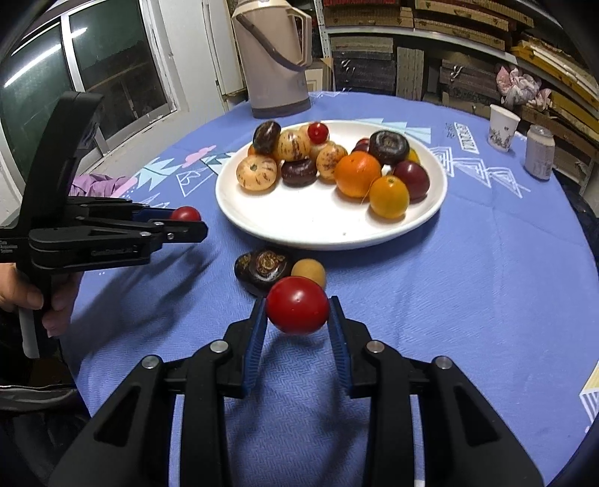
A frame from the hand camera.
* **the red fruit at (296, 301) width estimate:** 3.1 cm
* **farthest of the white plate and the red fruit at (296, 301):** the white plate
* **larger camera distance the beige thermos jug or the small tan round fruit at (257, 171):** the beige thermos jug
